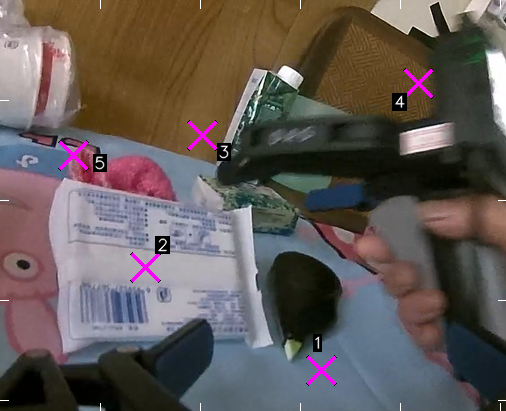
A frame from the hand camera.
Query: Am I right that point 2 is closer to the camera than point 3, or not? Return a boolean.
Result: True
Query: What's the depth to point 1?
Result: 0.204 m
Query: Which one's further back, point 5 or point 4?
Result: Point 4
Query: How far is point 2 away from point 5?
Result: 0.065 m
